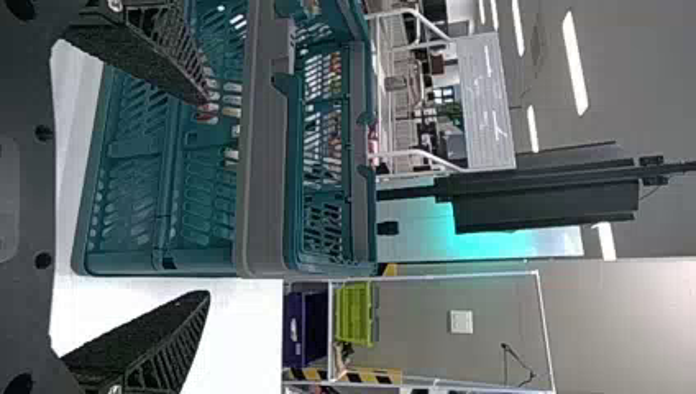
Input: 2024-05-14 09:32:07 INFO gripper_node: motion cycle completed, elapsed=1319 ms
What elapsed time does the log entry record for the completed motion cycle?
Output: The log entry records an elapsed time of 1319 ms.
Input: How far is the basket located at (261, 164) from me, looking through this camera? Tell me briefly.
Output: Approximately 0.3 meters.
Input: What's the distance between the surface at (309, 194) and the basket located at (261, 164)? Tell me briefly.
Output: Around 0.3 meters.
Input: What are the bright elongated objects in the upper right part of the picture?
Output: Ceiling lights
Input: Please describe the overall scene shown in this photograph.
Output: The photograph shows an indoor workspace viewed sideways, with dark gripper fingers at the left edge near a teal and grey plastic basket on a white surface. Behind the basket are white-framed furniture, a dark upright structure, and a wall lit with a turquoise glow. Bright ceiling lights appear toward the right side of the picture.
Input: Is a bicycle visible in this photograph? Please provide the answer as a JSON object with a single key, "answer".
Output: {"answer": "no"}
